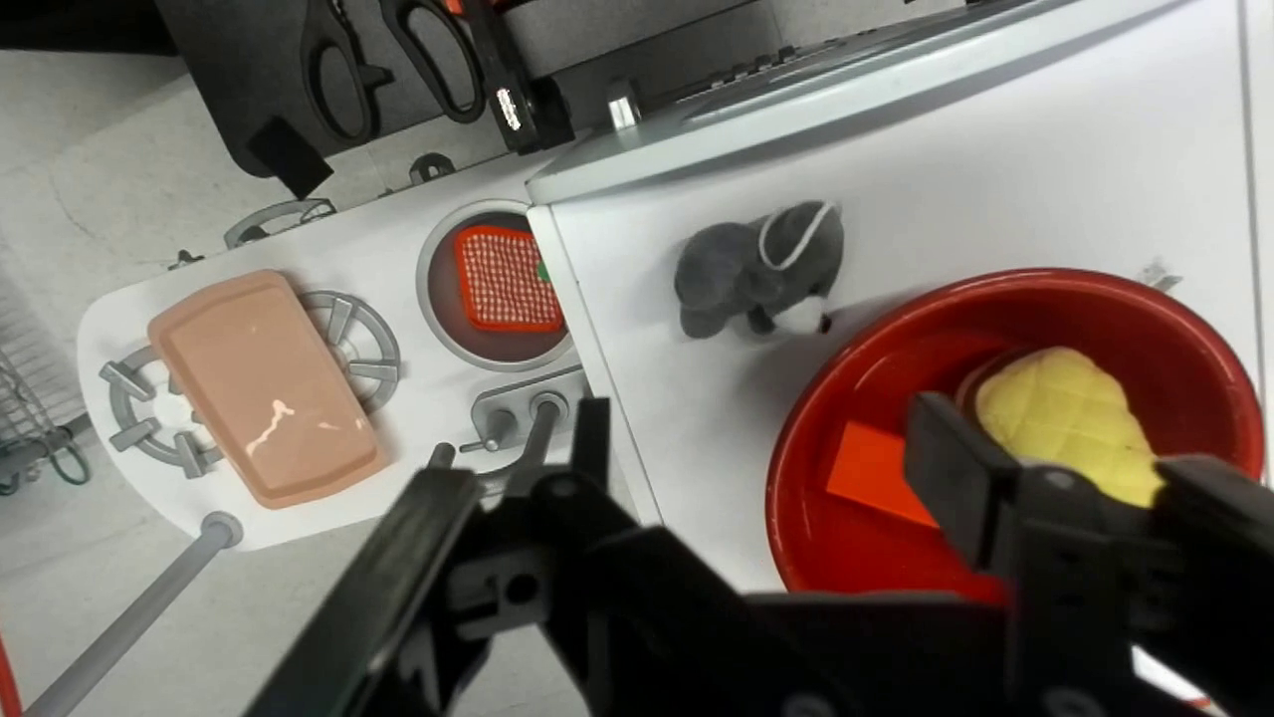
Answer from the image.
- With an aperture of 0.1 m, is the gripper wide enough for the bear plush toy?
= yes
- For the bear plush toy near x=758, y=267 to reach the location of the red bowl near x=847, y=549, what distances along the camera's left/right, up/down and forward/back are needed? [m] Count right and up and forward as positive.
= (0.045, -0.111, 0.047)
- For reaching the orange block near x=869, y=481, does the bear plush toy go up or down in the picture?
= down
